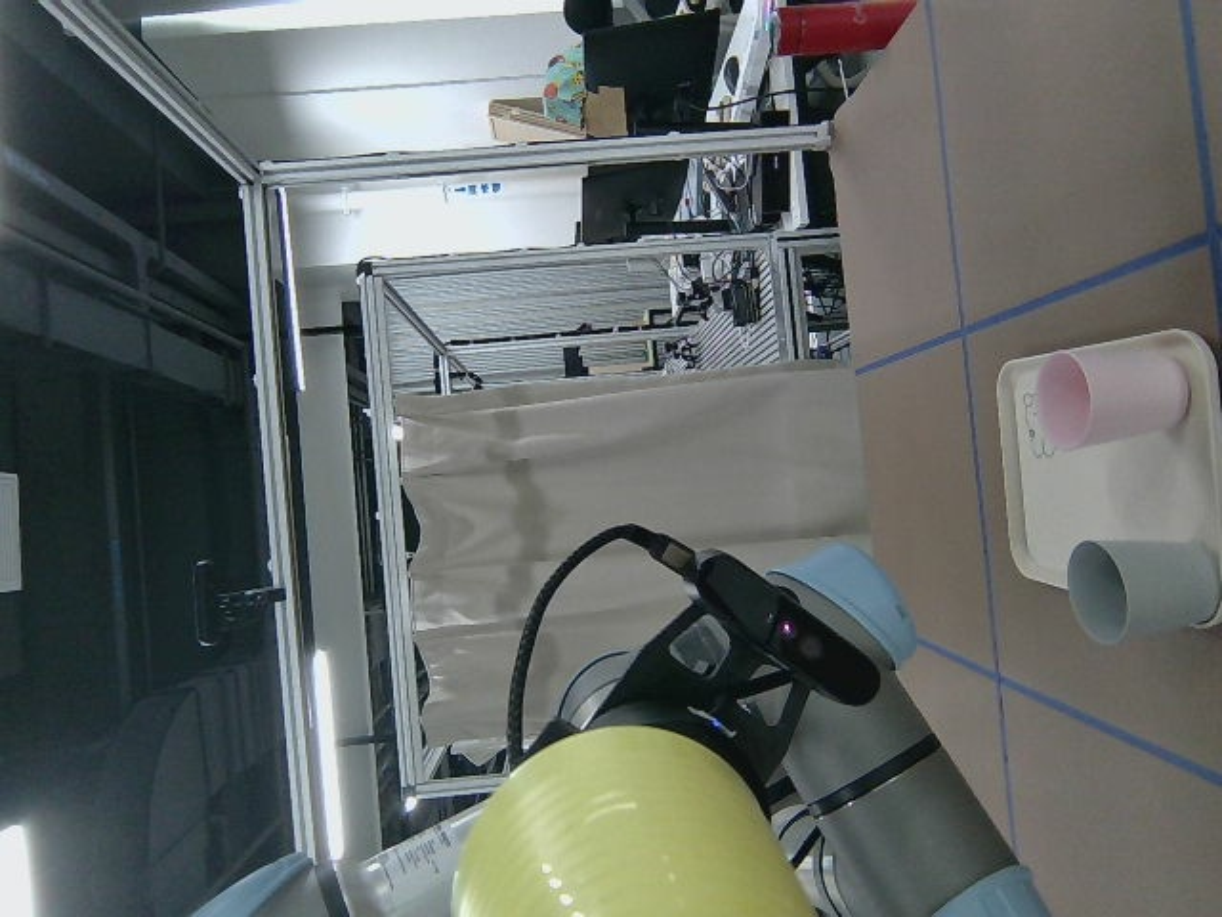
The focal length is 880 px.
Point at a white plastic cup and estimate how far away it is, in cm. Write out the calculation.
Pixel: (1131, 587)
Endpoints: (1144, 541), (1144, 633)
Apparent span = 633 − 541 = 92 px
True span ≈ 6.5 cm
Distance from the camera = focal length × true span ÷ apparent span = 880 × 6.5 ÷ 92 = 62.2 cm
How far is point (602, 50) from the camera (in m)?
2.087
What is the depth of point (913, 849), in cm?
43.7
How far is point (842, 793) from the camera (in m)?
0.451
